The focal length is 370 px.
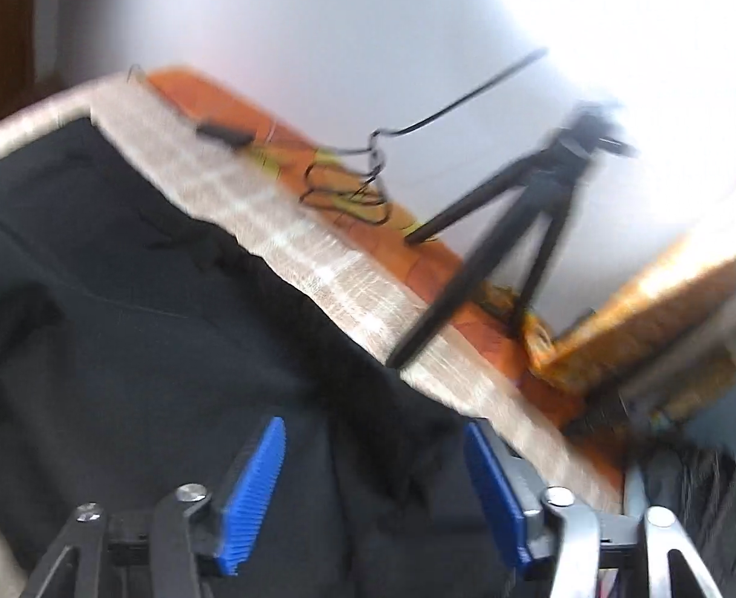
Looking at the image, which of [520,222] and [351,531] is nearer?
[351,531]

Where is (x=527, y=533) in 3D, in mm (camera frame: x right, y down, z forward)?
(34, 49, 61)

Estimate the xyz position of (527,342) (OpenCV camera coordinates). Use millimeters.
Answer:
(123, 33, 268)

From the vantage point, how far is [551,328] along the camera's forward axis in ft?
0.936

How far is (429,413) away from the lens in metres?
0.190

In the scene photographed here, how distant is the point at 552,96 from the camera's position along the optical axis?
213mm

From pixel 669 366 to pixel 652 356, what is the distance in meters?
0.016

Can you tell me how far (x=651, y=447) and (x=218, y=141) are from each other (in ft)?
1.659

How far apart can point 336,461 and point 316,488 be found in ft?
0.057

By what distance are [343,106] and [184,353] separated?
269mm

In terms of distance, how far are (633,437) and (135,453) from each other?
416 mm

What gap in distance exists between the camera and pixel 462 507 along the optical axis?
158 mm

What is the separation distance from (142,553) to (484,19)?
33.2 centimetres

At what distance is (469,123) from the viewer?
0.869 feet

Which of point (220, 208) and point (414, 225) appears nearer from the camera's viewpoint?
point (220, 208)

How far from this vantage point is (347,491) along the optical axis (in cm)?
16.3

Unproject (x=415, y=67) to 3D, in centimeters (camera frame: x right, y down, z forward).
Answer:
(3.8, -19.2, 26.3)

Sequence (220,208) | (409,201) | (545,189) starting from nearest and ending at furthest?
(545,189)
(220,208)
(409,201)

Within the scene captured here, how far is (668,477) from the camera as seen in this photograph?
0.206 m

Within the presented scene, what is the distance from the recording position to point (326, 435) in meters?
0.181

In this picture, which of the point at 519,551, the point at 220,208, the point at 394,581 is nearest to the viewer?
the point at 519,551

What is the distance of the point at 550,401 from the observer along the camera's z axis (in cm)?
27.8

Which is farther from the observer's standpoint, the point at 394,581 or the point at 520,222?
the point at 520,222
